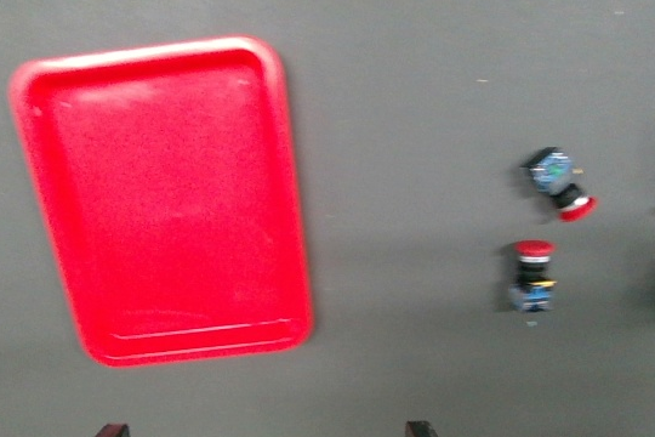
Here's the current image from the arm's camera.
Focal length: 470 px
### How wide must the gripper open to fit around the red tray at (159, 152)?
0.268m

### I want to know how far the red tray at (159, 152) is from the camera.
0.500m

